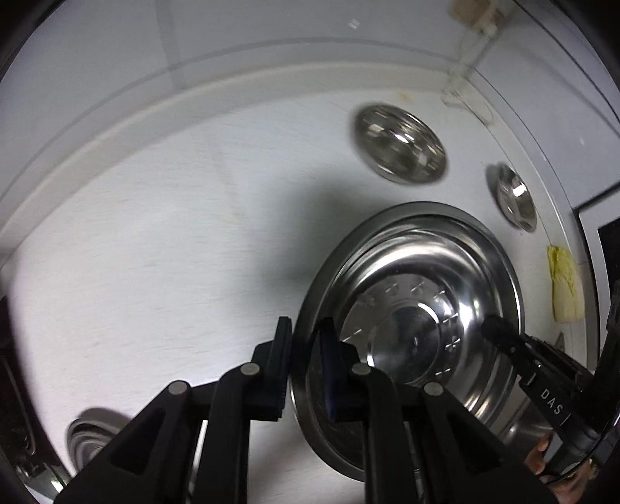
Give the range difference of pixel (316, 162) relative to the large steel bowl located at (419, 271).
Close to 103 mm.

Give the range difference of pixel (483, 176) relative to pixel (307, 127).
Close to 49 mm.

Give the range difference of pixel (143, 203) relative to pixel (162, 85).
Close to 59 mm.

Give the range difference of pixel (354, 151) relative to pixel (176, 132).
Close to 52 mm.

Measure how far the white counter located at (174, 252) and the large steel bowl located at (419, 271) are from each other.
That's roughly 221 mm.

Depth reading at the white counter located at (174, 252)?
It's 212 mm away.

